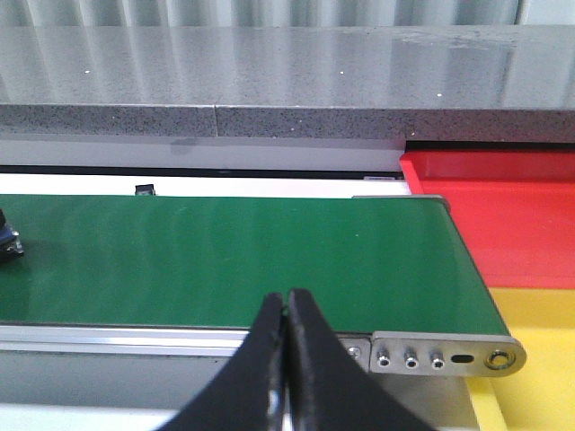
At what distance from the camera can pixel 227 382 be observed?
7.3 centimetres

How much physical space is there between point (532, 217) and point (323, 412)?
0.47m

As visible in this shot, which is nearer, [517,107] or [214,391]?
[214,391]

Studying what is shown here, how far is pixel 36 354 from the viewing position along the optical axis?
263 millimetres

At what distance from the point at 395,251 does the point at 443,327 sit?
0.235ft

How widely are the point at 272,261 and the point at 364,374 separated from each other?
225mm

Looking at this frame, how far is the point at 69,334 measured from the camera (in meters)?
0.26

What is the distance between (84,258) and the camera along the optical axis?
1.008 ft

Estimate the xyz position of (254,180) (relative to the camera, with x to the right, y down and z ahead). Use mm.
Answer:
(-38, -32, 558)

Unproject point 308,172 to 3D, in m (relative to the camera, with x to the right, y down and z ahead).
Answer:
(0.031, -0.041, 0.563)

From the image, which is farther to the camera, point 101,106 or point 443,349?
point 101,106

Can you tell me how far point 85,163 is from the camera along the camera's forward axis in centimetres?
59.2

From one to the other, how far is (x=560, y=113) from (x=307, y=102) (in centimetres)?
27.0

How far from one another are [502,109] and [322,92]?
0.666 feet

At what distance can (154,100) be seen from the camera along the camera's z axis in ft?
1.75

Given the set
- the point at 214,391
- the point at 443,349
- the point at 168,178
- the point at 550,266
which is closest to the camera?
the point at 214,391

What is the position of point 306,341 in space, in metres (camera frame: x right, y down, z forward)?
(0.004, 0.027, 0.087)

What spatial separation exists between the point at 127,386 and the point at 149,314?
5.3 centimetres

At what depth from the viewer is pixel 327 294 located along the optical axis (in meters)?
0.27

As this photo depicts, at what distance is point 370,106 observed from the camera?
19.63 inches

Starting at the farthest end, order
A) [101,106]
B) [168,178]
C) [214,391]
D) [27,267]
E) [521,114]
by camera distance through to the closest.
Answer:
1. [168,178]
2. [101,106]
3. [521,114]
4. [27,267]
5. [214,391]

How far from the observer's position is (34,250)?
31.5 centimetres

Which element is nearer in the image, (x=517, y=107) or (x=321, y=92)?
(x=517, y=107)
